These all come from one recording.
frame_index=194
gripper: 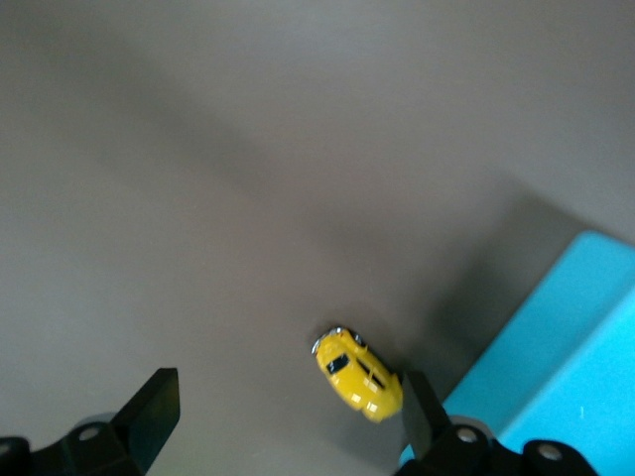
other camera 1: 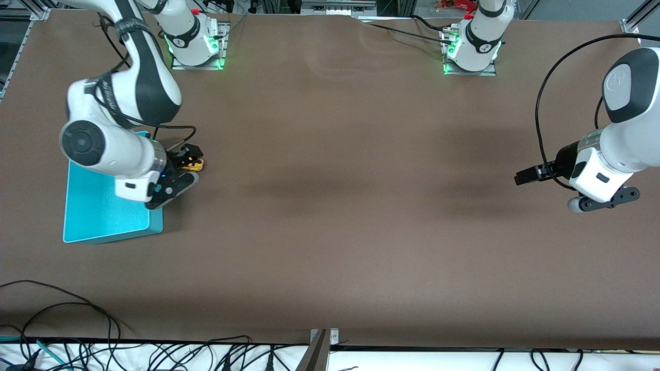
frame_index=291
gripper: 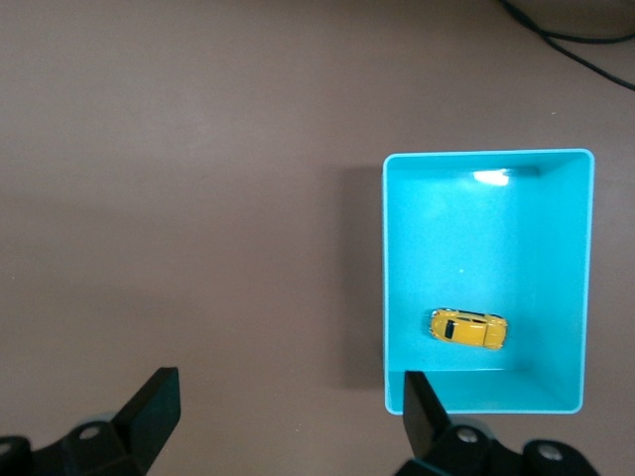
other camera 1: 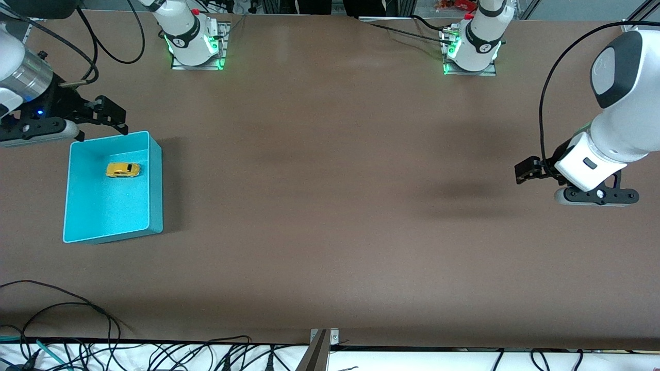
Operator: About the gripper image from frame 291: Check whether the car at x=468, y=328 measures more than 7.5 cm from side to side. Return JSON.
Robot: {"answer": false}
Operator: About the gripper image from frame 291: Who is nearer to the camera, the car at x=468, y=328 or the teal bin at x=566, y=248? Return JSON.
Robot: {"answer": "teal bin"}
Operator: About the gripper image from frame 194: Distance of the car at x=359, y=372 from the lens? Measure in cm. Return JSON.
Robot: {"answer_cm": 35.4}
